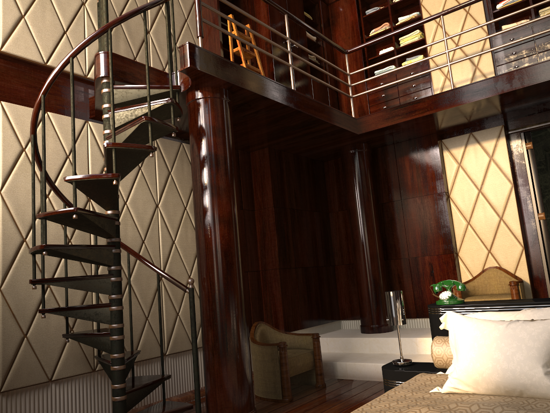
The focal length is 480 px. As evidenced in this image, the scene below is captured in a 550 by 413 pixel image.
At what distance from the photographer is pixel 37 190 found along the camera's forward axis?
3.10 metres

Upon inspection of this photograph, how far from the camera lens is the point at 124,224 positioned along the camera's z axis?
3583 mm

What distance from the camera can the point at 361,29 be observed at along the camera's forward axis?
597 centimetres

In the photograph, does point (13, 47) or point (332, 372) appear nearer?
point (13, 47)

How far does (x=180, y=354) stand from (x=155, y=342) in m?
0.29

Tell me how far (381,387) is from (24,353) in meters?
2.49

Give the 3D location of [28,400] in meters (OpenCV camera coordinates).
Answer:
(-1.48, 1.17, 2.86)

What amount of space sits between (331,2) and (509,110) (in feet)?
8.80

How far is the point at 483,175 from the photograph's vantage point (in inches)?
181

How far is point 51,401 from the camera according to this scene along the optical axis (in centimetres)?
298

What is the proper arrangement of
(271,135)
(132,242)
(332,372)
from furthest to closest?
(271,135), (332,372), (132,242)

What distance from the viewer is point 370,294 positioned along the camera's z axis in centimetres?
474

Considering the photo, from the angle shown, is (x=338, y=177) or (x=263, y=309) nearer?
(x=263, y=309)

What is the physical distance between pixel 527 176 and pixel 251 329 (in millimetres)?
2954

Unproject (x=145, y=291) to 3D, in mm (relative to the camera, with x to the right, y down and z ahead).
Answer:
(-989, 649, 3632)

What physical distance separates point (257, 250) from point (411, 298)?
165cm

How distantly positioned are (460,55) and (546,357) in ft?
12.8

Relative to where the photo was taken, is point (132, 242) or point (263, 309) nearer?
point (132, 242)

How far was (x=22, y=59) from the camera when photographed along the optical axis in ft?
10.5

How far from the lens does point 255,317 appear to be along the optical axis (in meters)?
4.57

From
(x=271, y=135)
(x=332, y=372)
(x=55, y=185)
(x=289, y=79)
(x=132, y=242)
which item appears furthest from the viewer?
(x=289, y=79)

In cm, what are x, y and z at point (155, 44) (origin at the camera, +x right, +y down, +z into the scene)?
(-104, -140, 414)

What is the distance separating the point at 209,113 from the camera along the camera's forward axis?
10.5ft
